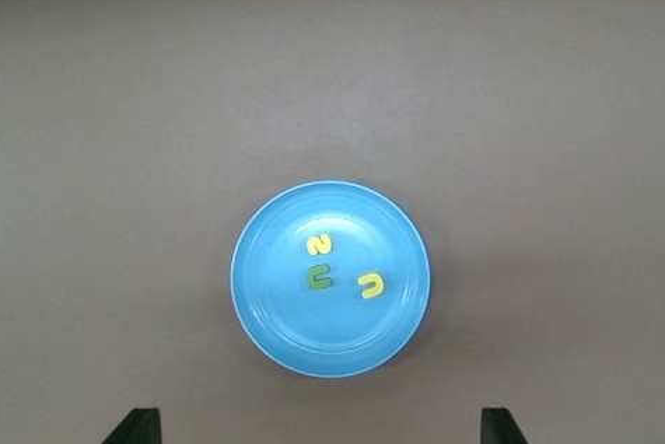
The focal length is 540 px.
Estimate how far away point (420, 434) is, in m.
0.573
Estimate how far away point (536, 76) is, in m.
0.553
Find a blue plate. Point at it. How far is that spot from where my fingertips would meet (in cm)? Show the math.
Where the fingertips would meet: at (323, 420), depth: about 16.4 cm
Blue plate: at (329, 264), depth: about 55.9 cm
Ahead = object depth - fingertip depth = 55.9 - 16.4 = 39.5 cm
Right of the fingertips: about -1.8 cm
Down from the fingertips: about -1.2 cm
Total distance = sqrt(ahead^2 + right^2 + down^2) = sqrt(39.5^2 + (-1.8)^2 + (-1.2)^2) = 39.6 cm
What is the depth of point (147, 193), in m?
0.562
